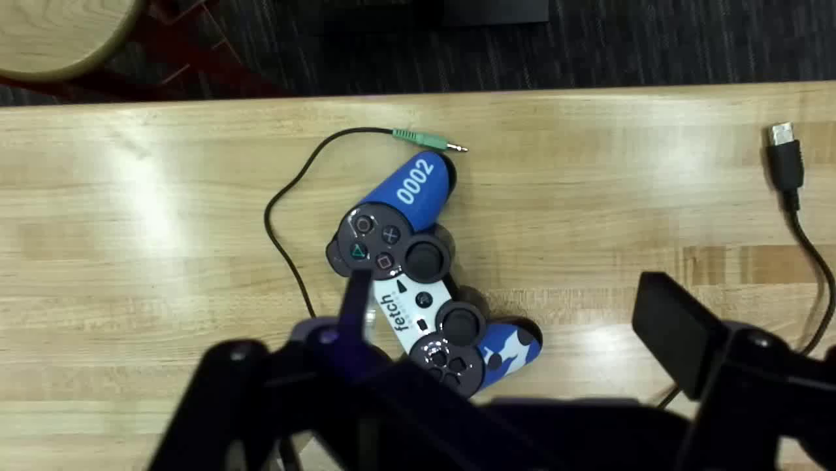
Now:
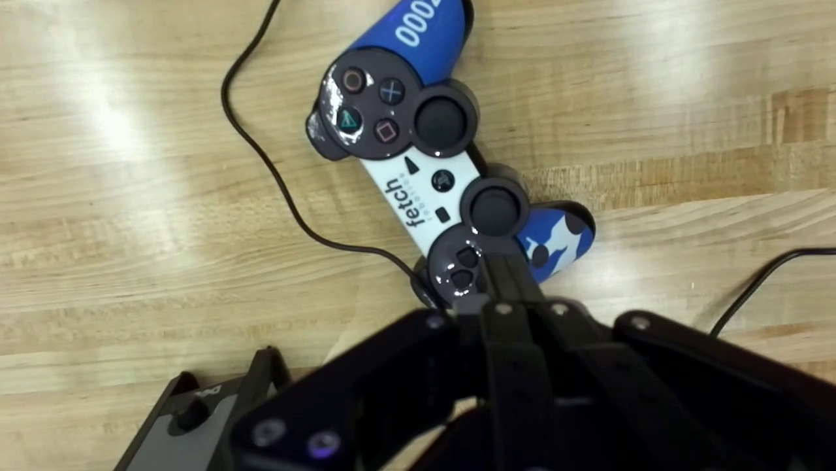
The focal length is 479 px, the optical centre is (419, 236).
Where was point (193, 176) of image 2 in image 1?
[234, 272]
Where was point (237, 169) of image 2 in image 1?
[269, 270]
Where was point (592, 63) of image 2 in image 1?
[545, 214]
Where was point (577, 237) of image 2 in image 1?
[526, 347]
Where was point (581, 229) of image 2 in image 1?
[530, 341]
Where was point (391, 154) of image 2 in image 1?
[387, 277]
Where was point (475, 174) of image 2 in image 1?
[448, 297]
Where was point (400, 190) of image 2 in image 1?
[391, 303]
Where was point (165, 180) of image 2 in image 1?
[213, 273]
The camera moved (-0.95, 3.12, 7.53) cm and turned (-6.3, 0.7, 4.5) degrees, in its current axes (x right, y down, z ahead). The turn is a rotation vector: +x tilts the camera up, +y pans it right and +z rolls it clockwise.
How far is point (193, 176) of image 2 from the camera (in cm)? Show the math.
In image 1: (234, 272)
Lens distortion: small
Corrected for the turn = (234, 272) rotated by (6.3, -0.7, -4.5) degrees = (229, 234)
Disparity in y = 234 − 176 = 58 px
Pixels from centre = 234 − 236 = -2 px
Depth = (focal length × move down − pixels from centre × move ahead) / disparity = (479 × 3.12 − (-2) × 7.53) / 58 = (1494.48 − (-15.06)) / 58 = 1509.54 / 58 = 26.0 cm
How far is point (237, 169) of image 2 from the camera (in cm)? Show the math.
In image 1: (269, 270)
Lens distortion: small
Corrected for the turn = (269, 270) rotated by (6.3, -0.7, -4.5) degrees = (264, 229)
Disparity in y = 229 − 169 = 60 px
Pixels from centre = 229 − 236 = -7 px
Depth = (focal length × move down − pixels from centre × move ahead) / disparity = (479 × 3.12 − (-7) × 7.53) / 60 = (1494.48 − (-52.71)) / 60 = 1547.19 / 60 = 25.8 cm
